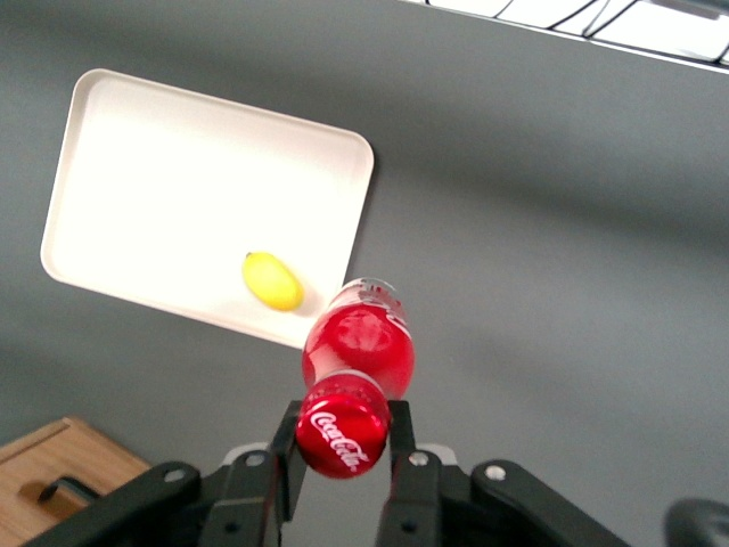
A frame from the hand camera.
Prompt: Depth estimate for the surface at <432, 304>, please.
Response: 536 millimetres

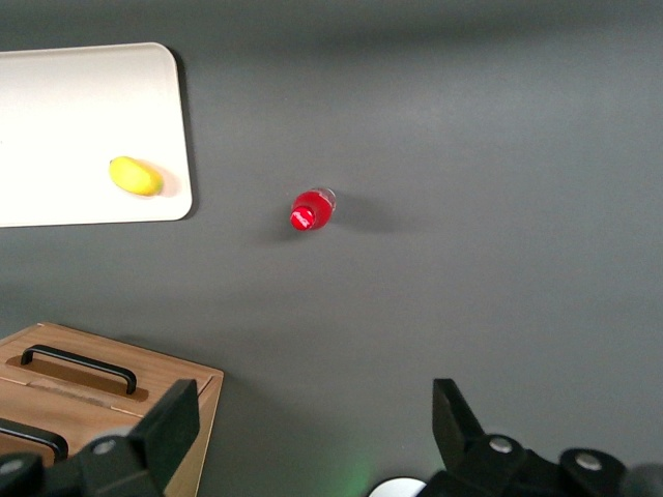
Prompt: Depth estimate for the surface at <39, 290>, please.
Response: 695 millimetres

